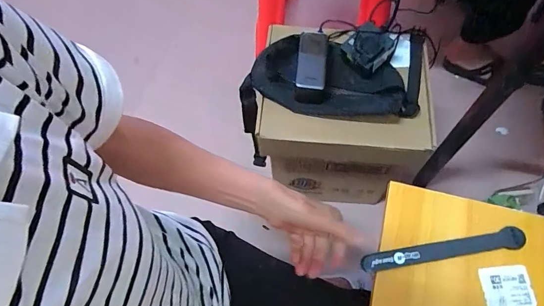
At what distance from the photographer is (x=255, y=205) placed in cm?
41.4

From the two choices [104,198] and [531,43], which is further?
[531,43]

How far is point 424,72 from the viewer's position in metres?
0.676

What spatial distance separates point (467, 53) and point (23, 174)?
3.948 ft

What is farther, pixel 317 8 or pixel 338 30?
pixel 317 8

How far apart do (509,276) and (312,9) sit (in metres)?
1.285

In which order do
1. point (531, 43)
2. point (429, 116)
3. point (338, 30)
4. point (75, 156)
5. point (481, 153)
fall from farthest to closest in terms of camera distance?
point (481, 153) → point (531, 43) → point (338, 30) → point (429, 116) → point (75, 156)

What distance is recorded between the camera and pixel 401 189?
460 millimetres

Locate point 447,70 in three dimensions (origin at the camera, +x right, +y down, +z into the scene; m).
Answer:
(0.596, -0.278, 1.188)

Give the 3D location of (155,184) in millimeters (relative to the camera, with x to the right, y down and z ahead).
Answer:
(-126, 36, 419)

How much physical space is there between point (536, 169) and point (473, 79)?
357 mm

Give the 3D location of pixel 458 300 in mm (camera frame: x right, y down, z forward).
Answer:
(216, 171, 389)

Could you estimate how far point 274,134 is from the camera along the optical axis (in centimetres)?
65.9

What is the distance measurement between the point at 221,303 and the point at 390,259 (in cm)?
21.3

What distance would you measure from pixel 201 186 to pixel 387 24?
498 millimetres

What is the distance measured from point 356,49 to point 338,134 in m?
0.168

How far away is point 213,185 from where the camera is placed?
412 mm

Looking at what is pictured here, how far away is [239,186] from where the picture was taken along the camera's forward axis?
411mm

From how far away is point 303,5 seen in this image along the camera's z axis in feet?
4.757

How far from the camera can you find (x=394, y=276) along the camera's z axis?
0.402 meters

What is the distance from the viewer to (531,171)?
39.14 inches

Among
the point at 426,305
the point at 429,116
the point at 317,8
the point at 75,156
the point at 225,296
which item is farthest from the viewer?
the point at 317,8

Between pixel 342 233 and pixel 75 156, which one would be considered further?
pixel 342 233
